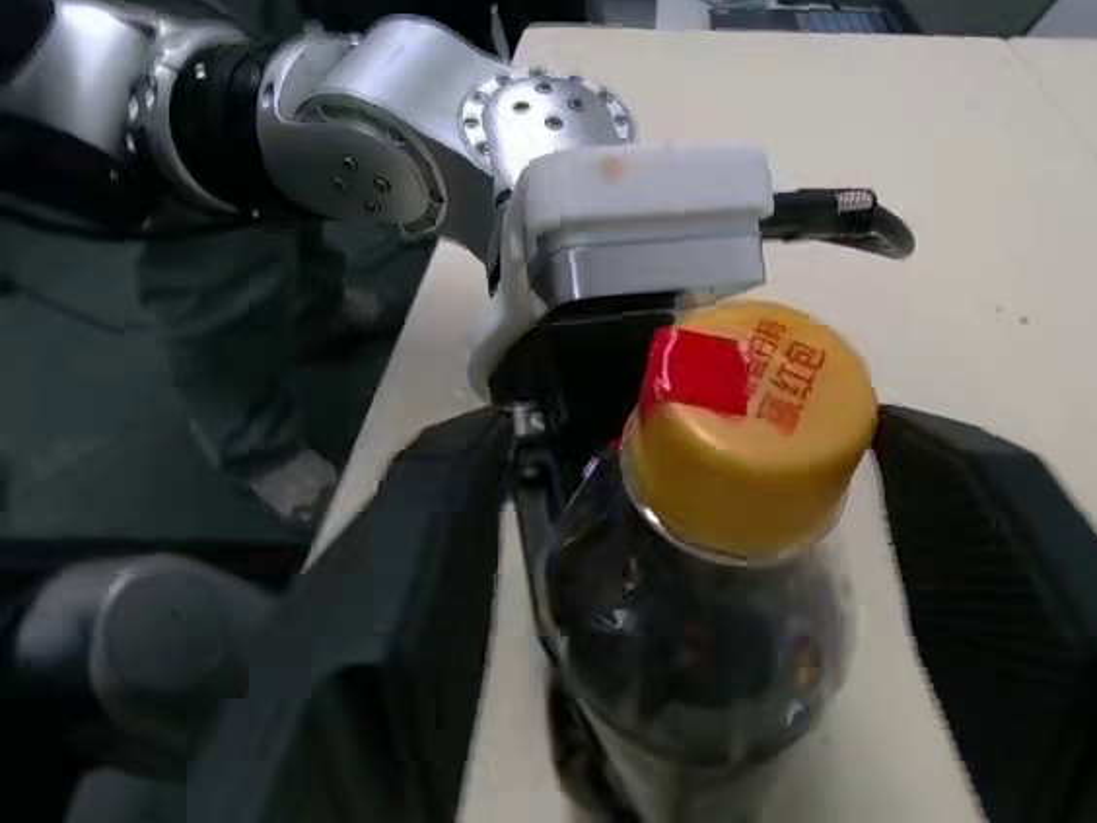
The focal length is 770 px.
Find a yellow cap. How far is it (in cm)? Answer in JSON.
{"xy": [742, 483], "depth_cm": 8.5}
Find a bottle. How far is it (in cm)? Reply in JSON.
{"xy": [693, 594], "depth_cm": 10.4}
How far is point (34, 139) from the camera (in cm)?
23.9
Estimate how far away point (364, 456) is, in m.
0.292
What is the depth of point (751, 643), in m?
0.108
